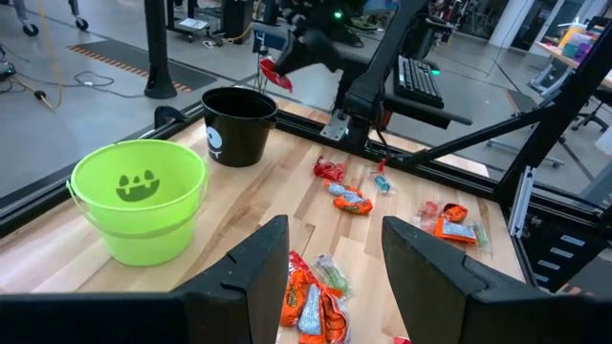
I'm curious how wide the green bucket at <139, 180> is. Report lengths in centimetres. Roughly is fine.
15
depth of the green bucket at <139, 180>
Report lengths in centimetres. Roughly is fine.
45
